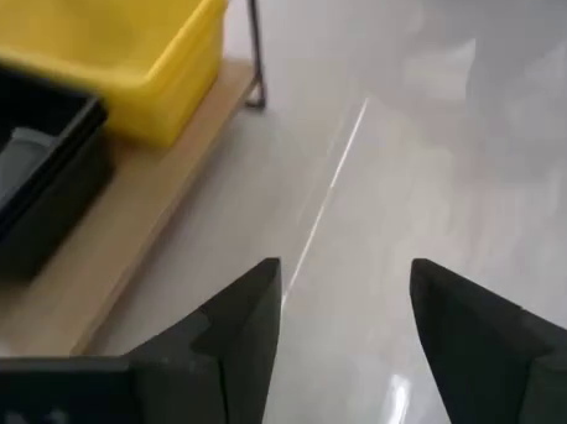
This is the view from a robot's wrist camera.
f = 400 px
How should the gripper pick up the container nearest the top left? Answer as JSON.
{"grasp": "pinch the rim, one finger inside and one outside", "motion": "lift slowly and keep it level", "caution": "avoid bumping the neighbouring container"}
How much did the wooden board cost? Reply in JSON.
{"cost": null, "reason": "The price can't be told from the photo."}
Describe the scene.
A blurry view looks past two dark gripper fingers at a pale, shiny surface with a thin white line across it. On the left, a yellow container and a black container sit on a wooden board. A thin dark metal piece stands at the far end of the board.
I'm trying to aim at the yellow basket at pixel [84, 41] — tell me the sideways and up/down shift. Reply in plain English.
Move 20.8 cm left and 7.2 cm up to align with the yellow basket at pixel [84, 41].
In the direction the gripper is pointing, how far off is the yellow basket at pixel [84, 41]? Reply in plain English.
27.7 cm from the fingertips.
